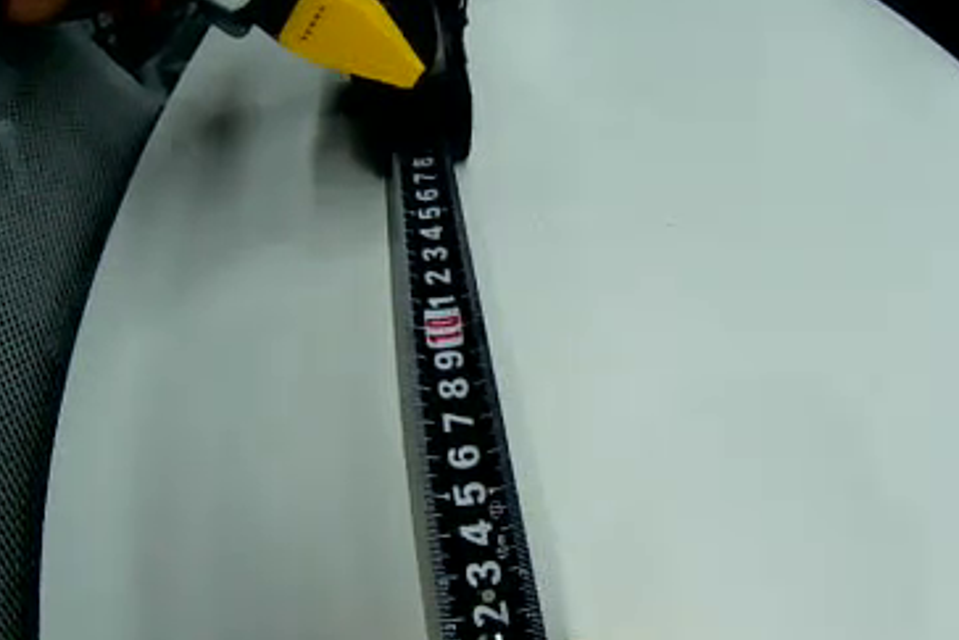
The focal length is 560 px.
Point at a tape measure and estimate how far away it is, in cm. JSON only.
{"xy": [493, 636], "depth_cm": 11.4}
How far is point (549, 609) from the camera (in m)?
0.133
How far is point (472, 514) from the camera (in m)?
0.131
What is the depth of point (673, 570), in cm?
13.6
